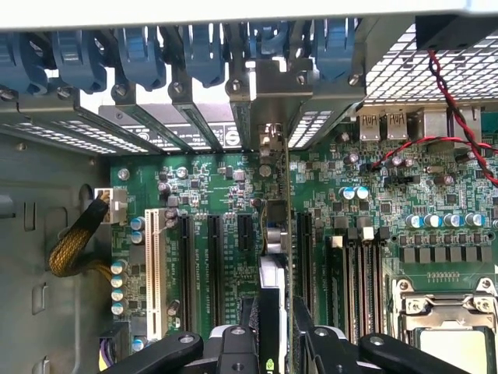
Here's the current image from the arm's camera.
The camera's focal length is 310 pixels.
Out of the spot at pixel (91, 68) and the spot at pixel (324, 226), the one further from the camera is the spot at pixel (324, 226).
Ranking the motherboard at (374, 168) and the spot at pixel (282, 124) by depth, the farther comes out as the motherboard at (374, 168).
The distance between the camera and the spot at pixel (47, 356) comes out to one hundred sixty millimetres.
Comparing how far the spot at pixel (32, 333) and the spot at pixel (475, 265) are from the camera, the farther is the spot at pixel (475, 265).
The spot at pixel (229, 117) appears at a camera distance of one hundred thirty-three millimetres.
The distance separating the spot at pixel (324, 226) and the motherboard at (374, 168) is roughly fifty-two millimetres.
